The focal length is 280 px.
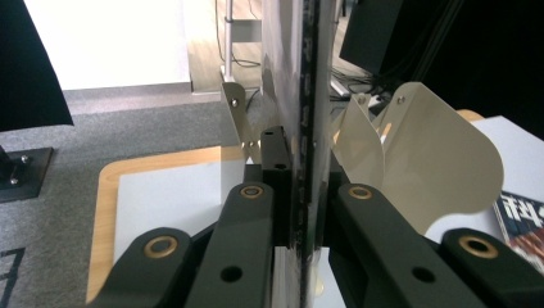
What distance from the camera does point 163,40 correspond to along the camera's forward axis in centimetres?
149.6

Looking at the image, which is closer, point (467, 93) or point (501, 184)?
point (501, 184)

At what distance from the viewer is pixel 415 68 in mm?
1690

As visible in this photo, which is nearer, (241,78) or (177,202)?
(177,202)

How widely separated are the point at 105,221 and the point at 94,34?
137.6 cm

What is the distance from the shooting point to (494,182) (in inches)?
8.75

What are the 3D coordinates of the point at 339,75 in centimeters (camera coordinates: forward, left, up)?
(218.2, -54.2, 61.6)

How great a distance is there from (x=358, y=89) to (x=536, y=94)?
103.8cm

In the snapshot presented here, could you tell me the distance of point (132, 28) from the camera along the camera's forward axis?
4.590 feet

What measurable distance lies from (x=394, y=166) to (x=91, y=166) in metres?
1.284

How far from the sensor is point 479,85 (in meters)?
1.395

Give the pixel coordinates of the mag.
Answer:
[306,128]

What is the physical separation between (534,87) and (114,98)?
6.784 ft

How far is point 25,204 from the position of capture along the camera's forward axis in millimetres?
1042

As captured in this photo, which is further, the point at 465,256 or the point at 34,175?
the point at 34,175

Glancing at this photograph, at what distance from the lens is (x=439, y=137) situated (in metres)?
0.274

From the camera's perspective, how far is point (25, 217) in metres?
1.001

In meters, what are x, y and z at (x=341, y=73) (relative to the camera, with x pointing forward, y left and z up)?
(2.214, -0.571, 0.635)
